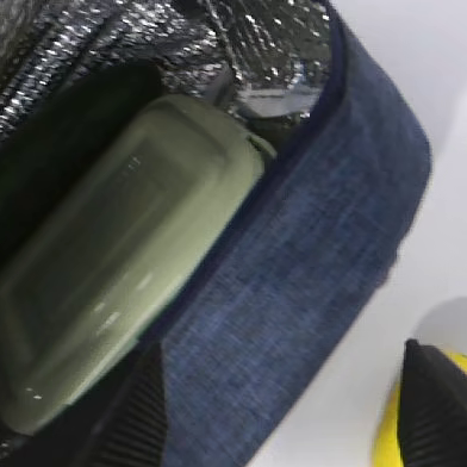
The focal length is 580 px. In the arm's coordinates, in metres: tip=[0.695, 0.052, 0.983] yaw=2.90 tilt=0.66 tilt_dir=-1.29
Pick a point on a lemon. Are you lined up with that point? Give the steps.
Lemon: at (391, 458)
Going straight down, the gripper lands at: (400, 362)
Gap right in the image ≈ -0.003 m
Gap up in the image ≈ -0.040 m
Image right, in the arm's axes = (cos(yaw), sin(yaw)) = (cos(2.90), sin(2.90)) = (-0.971, 0.239)
Image up, in the arm's axes = (-sin(yaw), cos(yaw)) = (-0.239, -0.971)
Move = gap right × image right + gap up × image up = -0.003 × (-0.971, 0.239) + (-0.040) × (-0.239, -0.971) = (0.012, 0.038) m
Target = tip + move = (0.695, 0.052) + (0.012, 0.038) = (0.707, 0.090) m
Length of the move = √(0.012² + 0.038²) = 0.040 m
Lined up (within 0.02 m)? 0.040 ≥ 0.02, so no
